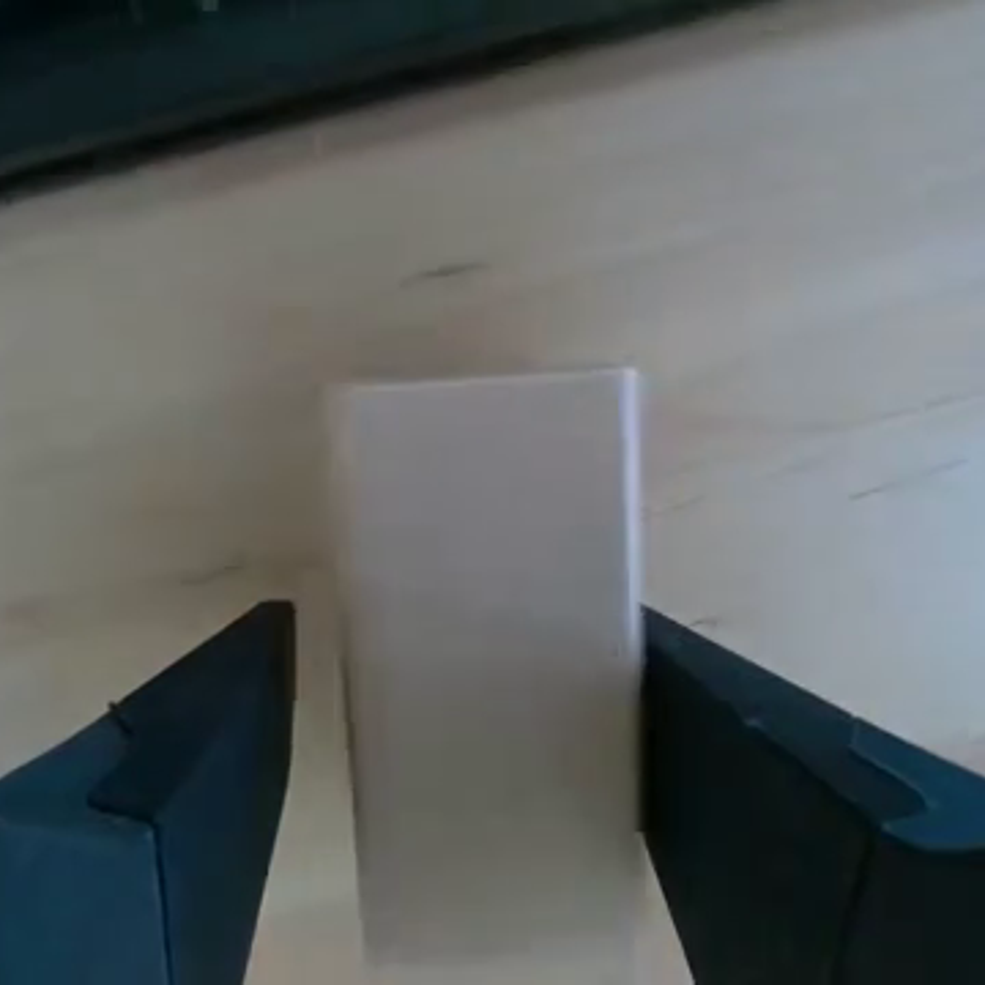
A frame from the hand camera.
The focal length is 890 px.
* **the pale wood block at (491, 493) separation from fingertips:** 3.0 centimetres
